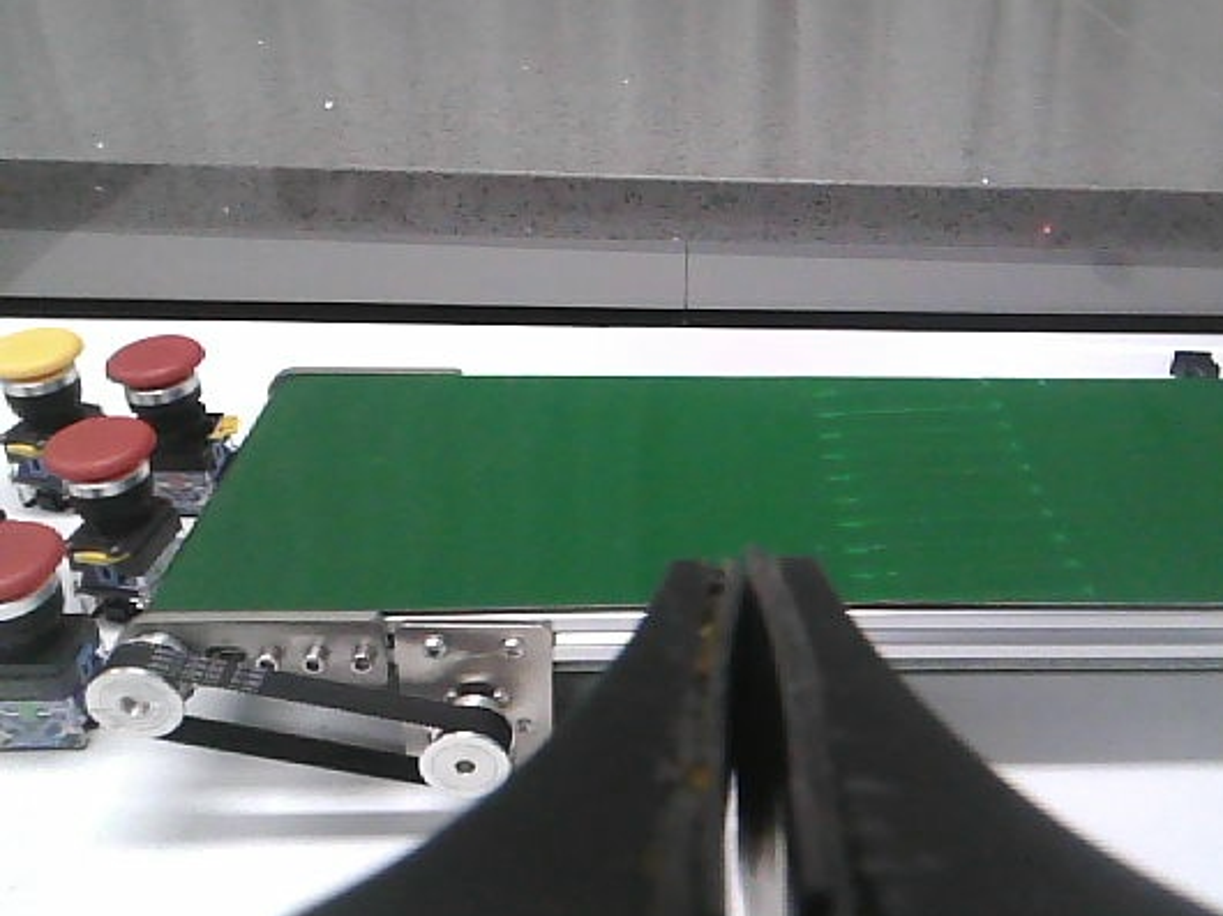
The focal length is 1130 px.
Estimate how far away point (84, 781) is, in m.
0.382
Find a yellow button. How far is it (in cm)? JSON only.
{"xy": [38, 354], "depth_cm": 48.2}
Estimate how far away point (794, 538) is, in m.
0.399
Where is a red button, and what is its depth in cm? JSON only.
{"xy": [162, 361], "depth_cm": 47.8}
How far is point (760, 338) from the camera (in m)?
0.674
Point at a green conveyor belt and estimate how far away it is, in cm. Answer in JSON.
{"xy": [381, 492], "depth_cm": 41.2}
